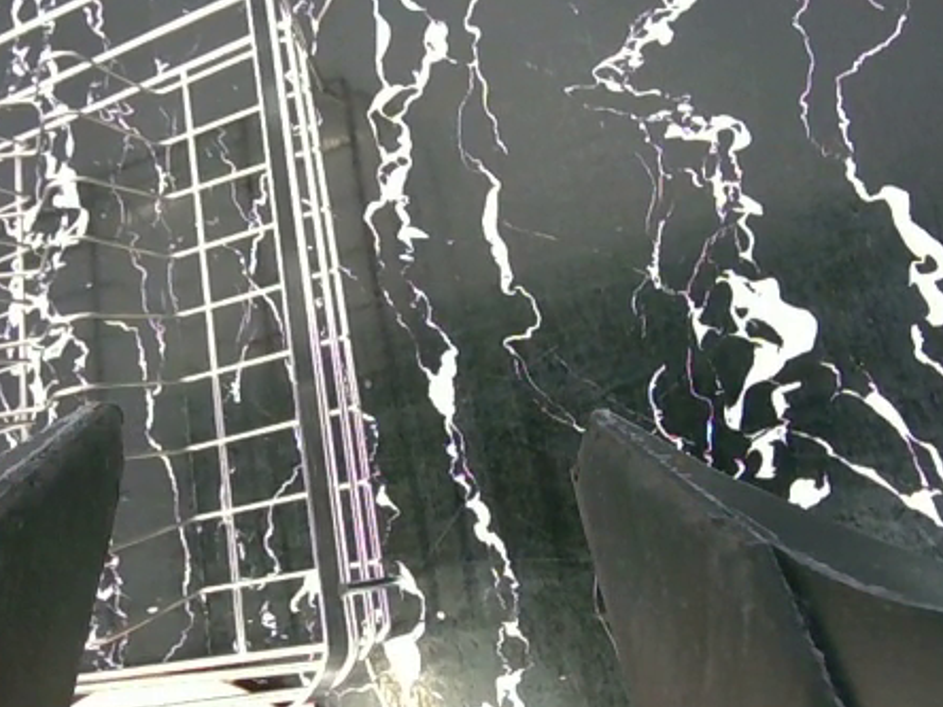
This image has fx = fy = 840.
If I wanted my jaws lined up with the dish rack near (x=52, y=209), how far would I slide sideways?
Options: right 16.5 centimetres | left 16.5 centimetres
left 16.5 centimetres
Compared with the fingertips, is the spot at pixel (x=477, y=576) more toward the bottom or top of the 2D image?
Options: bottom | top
bottom
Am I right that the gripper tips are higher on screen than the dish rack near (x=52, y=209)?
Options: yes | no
no
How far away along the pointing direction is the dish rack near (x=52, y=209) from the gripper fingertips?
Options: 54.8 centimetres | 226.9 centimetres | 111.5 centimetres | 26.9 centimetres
26.9 centimetres
